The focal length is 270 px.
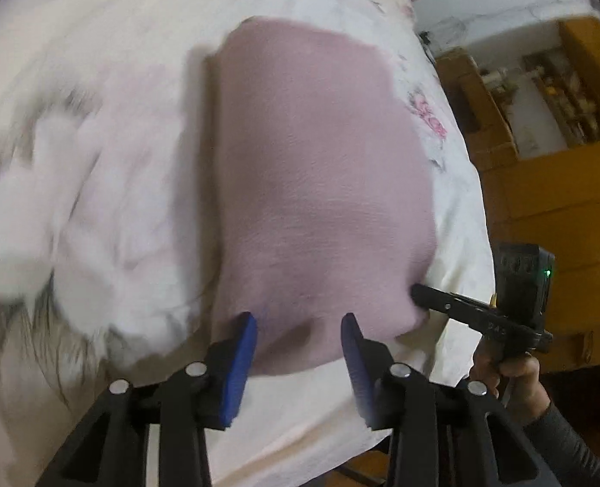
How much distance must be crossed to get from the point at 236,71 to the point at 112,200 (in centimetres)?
9.8

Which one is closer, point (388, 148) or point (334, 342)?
point (334, 342)

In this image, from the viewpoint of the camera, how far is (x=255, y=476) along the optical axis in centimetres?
11.4

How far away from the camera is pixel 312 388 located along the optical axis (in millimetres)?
156

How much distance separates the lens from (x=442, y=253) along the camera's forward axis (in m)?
0.323

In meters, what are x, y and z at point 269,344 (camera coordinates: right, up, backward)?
(-0.015, -0.049, -0.121)

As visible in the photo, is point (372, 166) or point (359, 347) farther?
point (372, 166)

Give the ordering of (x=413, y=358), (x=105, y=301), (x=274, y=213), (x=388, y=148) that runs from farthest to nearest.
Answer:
(x=413, y=358)
(x=388, y=148)
(x=274, y=213)
(x=105, y=301)

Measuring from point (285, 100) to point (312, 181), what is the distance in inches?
1.85

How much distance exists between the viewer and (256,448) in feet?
0.396

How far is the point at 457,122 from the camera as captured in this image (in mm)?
1595

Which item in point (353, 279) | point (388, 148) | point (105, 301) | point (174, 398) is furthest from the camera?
point (388, 148)

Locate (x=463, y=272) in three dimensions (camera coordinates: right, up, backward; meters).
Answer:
(0.283, -0.047, -0.394)

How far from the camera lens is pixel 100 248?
0.084 m

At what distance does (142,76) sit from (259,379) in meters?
0.183

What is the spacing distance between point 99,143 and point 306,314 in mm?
126

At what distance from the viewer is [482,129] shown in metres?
1.440

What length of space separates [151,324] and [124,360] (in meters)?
0.021

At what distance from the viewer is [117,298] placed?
0.089 m

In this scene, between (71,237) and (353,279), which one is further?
(353,279)

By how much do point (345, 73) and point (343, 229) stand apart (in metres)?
0.109

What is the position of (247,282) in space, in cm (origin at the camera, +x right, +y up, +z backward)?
(-2.3, -1.7, -11.3)

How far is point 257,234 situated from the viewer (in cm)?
11.5
